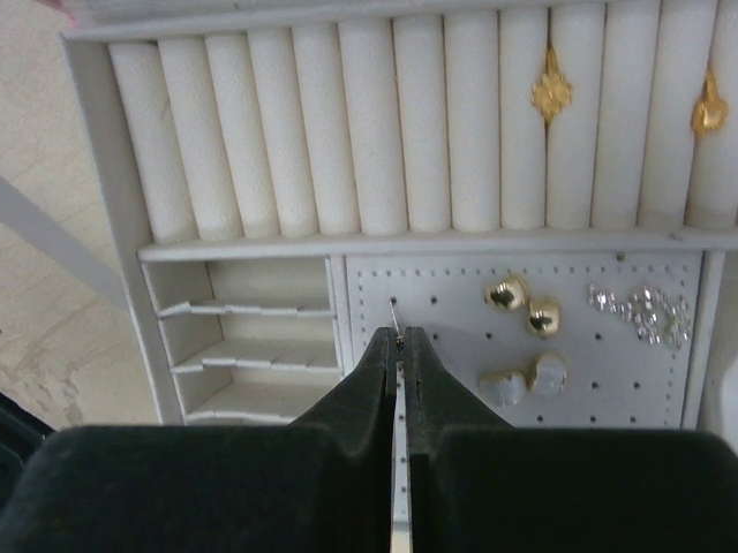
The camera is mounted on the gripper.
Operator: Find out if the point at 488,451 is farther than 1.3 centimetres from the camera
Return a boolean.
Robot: true
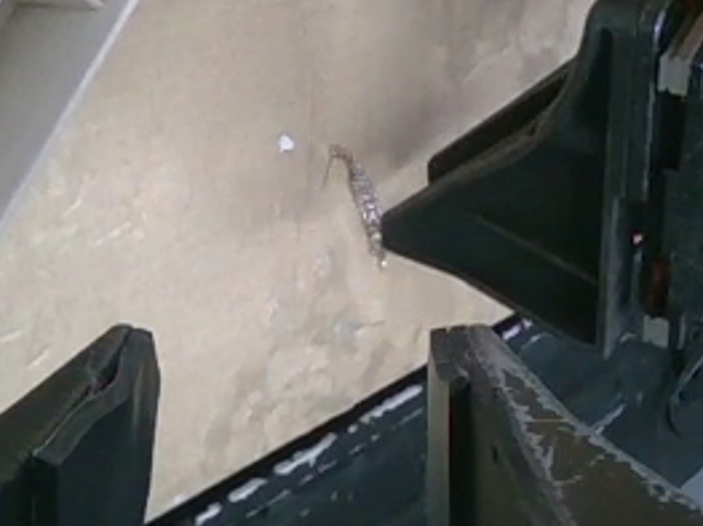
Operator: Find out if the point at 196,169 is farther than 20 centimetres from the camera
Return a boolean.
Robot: true
